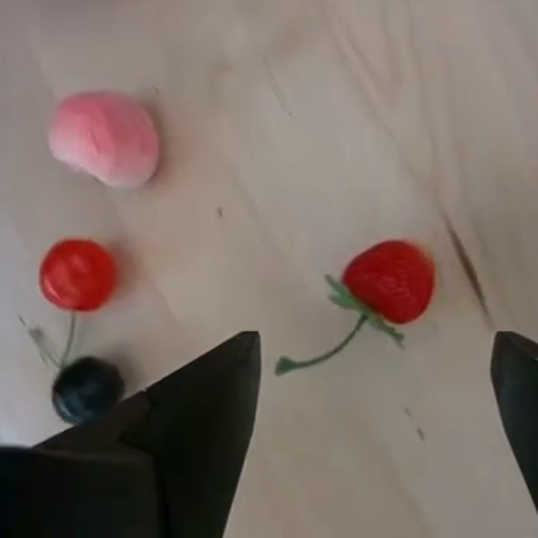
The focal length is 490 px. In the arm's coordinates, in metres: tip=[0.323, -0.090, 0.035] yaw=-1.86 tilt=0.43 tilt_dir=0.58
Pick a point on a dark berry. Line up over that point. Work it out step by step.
Dark berry: pixel (85, 388)
Where the gripper would land: (414, 323)
Error right in the picture ≈ -0.111 m
Error up in the picture ≈ -0.026 m
Picture right, in the arm's axes = (cos(yaw), sin(yaw)) = (cos(-1.86), sin(-1.86)) = (-0.285, -0.958)
Picture up, in the arm's axes = (-sin(yaw), cos(yaw)) = (0.958, -0.285)
Move = error right × picture right + error up × picture up = -0.111 × (-0.285, -0.958) + (-0.026) × (0.958, -0.285) = (0.007, 0.114) m
Goal = tip + move = (0.323, -0.090) + (0.007, 0.114) = (0.330, 0.024) m
Distance to move = √(0.007² + 0.114²) = 0.114 m
Lined up before the move (within 0.02 m)? 0.114 ≥ 0.02, so no
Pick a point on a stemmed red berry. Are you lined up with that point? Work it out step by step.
Stemmed red berry: pixel (391, 280)
Where the gripper would land: (414, 323)
Error right in the picture ≈ -0.003 m
Error up in the picture ≈ 0.015 m
Picture right, in the arm's axes = (cos(yaw), sin(yaw)) = (cos(-1.86), sin(-1.86)) = (-0.285, -0.958)
Picture up, in the arm's axes = (-sin(yaw), cos(yaw)) = (0.958, -0.285)
Move = error right × picture right + error up × picture up = -0.003 × (-0.285, -0.958) + 0.015 × (0.958, -0.285) = (0.015, -0.001) m
Goal = tip + move = (0.323, -0.090) + (0.015, -0.001) = (0.338, -0.091) m
Distance to move = √(0.015² + (-0.001)²) = 0.015 m
Lined up (within 0.02 m)? 0.015 < 0.02, so yes
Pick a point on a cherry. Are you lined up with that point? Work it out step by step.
Cherry: pixel (78, 275)
Where the gripper would land: (414, 323)
Error right in the picture ≈ -0.110 m
Error up in the picture ≈ 0.013 m
Picture right, in the arm's axes = (cos(yaw), sin(yaw)) = (cos(-1.86), sin(-1.86)) = (-0.285, -0.958)
Picture up, in the arm's axes = (-sin(yaw), cos(yaw)) = (0.958, -0.285)
Move = error right × picture right + error up × picture up = -0.110 × (-0.285, -0.958) + 0.013 × (0.958, -0.285) = (0.044, 0.102) m
Goal = tip + move = (0.323, -0.090) + (0.044, 0.102) = (0.367, 0.012) m
Distance to move = √(0.044² + 0.102²) = 0.111 m
Lined up (within 0.02 m)? 0.111 ≥ 0.02, so no
